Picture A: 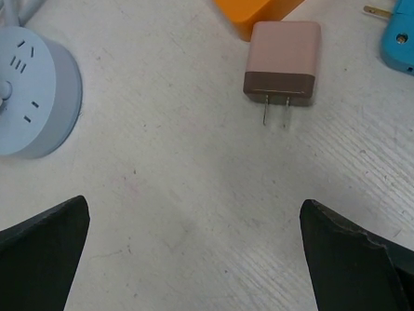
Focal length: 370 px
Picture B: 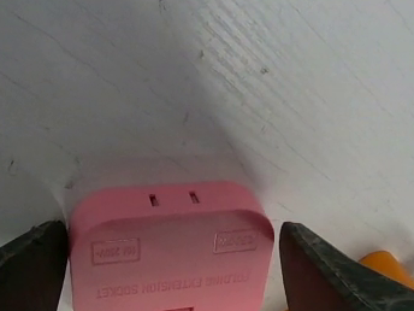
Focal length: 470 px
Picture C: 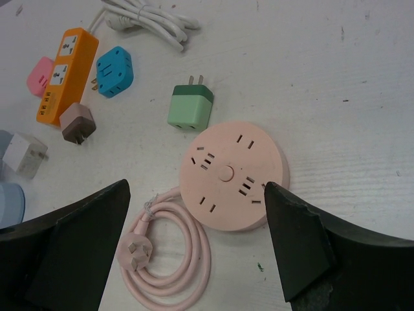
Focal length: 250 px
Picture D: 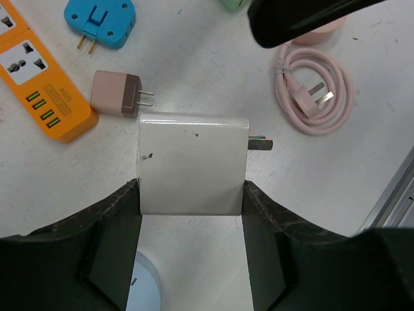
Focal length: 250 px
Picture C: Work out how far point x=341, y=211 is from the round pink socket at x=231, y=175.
Estimated: 0.095 meters.

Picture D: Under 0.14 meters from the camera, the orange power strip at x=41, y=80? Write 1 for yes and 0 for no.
0

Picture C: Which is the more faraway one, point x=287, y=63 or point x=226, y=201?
The farther one is point x=287, y=63.

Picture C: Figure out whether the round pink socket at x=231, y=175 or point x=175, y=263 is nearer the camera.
Should be the round pink socket at x=231, y=175.

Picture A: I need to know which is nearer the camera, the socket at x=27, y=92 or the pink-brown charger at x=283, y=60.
The pink-brown charger sits closer.

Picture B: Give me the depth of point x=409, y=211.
0.187 meters or so.

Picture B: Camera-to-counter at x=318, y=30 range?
0.142 meters.

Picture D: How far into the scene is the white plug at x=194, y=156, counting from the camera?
About 0.129 meters from the camera.

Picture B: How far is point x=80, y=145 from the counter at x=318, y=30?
0.078 meters

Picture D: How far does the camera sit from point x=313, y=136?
0.315 meters, roughly.

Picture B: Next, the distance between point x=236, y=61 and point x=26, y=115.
Around 0.061 meters.

